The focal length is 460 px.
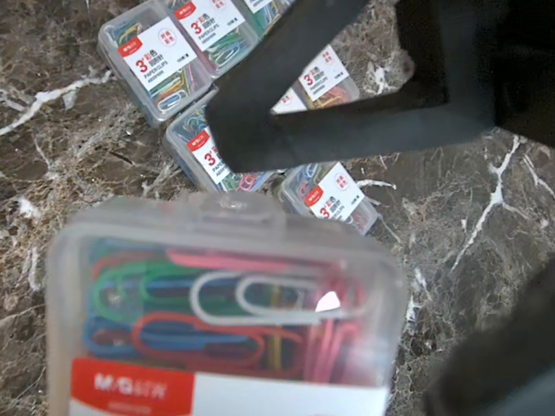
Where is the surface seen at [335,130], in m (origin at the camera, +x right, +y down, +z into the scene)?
(0.013, -0.018, 0.118)

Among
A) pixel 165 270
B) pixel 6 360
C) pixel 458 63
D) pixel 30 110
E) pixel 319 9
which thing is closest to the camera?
pixel 165 270

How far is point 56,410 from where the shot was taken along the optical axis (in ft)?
0.204

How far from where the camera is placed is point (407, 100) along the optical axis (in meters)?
0.130

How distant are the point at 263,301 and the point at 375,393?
0.020 m

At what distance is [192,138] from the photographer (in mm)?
303

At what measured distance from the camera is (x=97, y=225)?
0.200 ft

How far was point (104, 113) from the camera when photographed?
0.298 meters

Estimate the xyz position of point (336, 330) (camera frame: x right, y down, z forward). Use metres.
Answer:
(0.007, 0.016, 0.065)

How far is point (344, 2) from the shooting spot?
0.105m

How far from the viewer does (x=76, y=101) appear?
0.289 metres

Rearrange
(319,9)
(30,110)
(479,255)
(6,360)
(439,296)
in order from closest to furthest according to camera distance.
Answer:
(319,9)
(6,360)
(30,110)
(439,296)
(479,255)

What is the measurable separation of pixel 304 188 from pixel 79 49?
18.3 cm

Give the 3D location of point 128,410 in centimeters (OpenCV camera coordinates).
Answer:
(-2.2, 2.7, 6.3)

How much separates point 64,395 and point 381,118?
0.095 metres

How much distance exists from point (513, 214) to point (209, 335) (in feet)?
1.627

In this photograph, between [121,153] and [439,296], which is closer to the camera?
[121,153]

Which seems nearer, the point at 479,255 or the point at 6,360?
the point at 6,360

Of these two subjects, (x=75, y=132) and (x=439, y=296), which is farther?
(x=439, y=296)

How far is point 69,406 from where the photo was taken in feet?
0.203

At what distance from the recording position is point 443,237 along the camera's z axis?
44.3cm

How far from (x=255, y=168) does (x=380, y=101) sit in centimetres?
3.9
